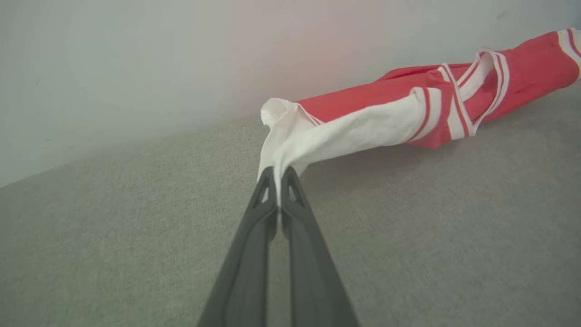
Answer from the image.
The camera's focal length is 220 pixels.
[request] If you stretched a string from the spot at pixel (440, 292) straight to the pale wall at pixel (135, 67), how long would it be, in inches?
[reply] 19.5 in
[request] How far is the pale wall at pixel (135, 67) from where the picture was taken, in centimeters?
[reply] 37.3 cm
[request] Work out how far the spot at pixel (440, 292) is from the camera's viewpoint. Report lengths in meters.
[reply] 0.140 m
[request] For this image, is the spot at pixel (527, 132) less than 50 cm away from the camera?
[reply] yes
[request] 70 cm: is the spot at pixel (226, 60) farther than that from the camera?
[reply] no
